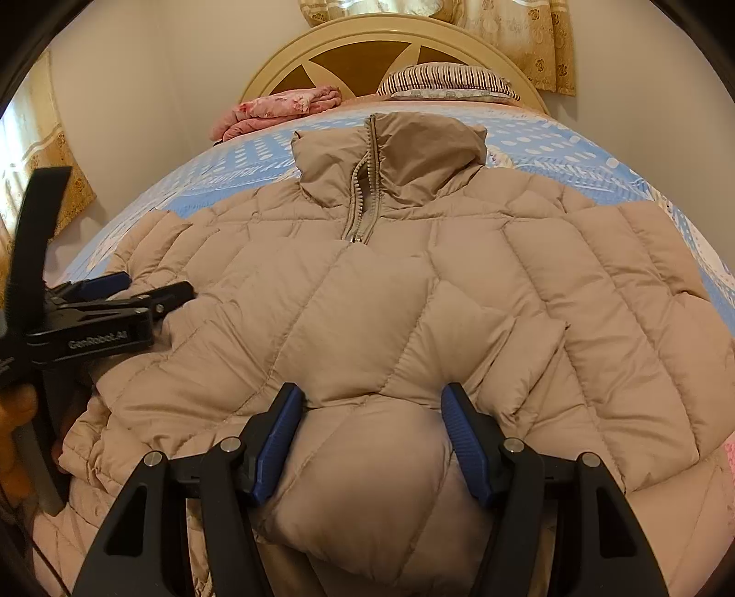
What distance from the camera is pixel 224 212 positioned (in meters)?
0.266

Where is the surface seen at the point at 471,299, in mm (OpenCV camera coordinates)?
(45, -7, 123)

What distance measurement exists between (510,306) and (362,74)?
165.2 cm

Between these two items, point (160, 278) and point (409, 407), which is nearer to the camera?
point (409, 407)

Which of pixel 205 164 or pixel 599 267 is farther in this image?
pixel 205 164

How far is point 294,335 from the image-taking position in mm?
121

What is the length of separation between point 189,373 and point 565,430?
6.45 inches

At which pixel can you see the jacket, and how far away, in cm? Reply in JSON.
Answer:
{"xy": [368, 285], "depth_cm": 12.8}

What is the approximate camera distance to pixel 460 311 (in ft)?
0.385

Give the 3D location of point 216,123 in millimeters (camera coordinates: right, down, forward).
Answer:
(-768, -944, 992)

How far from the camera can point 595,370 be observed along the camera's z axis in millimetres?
92

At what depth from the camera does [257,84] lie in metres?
1.215

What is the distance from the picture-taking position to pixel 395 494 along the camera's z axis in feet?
0.242

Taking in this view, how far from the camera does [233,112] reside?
3.061 feet

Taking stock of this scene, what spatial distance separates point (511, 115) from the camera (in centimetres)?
61.7

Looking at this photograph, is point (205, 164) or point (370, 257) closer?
point (370, 257)

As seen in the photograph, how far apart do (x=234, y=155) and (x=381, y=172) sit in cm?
65.0

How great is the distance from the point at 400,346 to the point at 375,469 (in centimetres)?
5.2

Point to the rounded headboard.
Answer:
(368, 42)
